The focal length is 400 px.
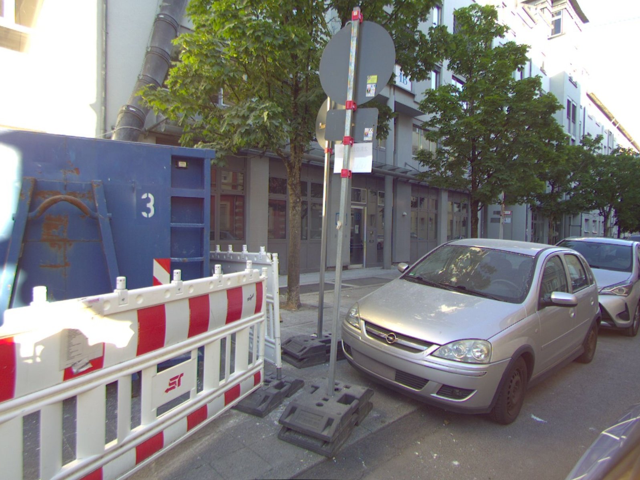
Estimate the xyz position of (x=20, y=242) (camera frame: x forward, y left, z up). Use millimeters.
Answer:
(2734, 2152, -17)

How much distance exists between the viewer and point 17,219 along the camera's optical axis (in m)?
2.72

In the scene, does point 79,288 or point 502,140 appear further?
point 502,140

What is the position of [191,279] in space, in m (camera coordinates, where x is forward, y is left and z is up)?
(3.72, 1.22, -0.36)

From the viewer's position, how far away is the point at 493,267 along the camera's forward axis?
166 inches

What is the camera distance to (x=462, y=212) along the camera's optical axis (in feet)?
68.9

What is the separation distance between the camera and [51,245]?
3.00 meters

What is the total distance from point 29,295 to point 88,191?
2.90 feet

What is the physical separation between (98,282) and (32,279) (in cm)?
46

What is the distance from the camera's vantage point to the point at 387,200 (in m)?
15.0

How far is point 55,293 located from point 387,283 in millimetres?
3129

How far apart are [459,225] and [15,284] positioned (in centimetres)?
2036

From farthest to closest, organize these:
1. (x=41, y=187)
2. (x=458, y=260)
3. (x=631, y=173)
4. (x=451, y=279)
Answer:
1. (x=631, y=173)
2. (x=458, y=260)
3. (x=451, y=279)
4. (x=41, y=187)

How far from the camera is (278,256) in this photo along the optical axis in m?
3.55

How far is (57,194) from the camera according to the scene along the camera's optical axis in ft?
9.74

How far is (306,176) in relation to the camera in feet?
42.3

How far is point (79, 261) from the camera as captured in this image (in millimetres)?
3091

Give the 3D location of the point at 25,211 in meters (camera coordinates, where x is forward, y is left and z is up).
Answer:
(2.74, 2.13, 0.20)

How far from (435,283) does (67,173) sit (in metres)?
3.55

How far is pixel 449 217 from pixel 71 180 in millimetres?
18615

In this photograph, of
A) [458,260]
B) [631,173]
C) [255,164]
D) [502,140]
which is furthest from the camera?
[631,173]

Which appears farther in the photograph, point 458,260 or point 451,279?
point 458,260
